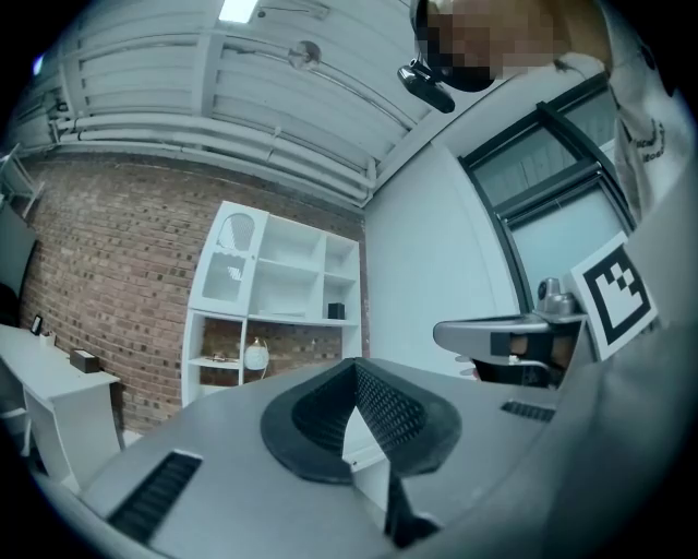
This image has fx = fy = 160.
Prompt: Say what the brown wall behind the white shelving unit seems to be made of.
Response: Brick

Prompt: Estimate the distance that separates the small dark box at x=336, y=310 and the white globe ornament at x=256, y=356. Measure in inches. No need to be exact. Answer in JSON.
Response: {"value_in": 22}

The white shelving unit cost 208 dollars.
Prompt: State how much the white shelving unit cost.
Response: 208 dollars

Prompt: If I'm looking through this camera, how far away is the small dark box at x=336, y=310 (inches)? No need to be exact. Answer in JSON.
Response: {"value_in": 43}

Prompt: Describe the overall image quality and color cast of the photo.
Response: The image is slightly soft, with a cool bluish-green tint and dark fisheye edges.

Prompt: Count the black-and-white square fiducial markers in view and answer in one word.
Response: One

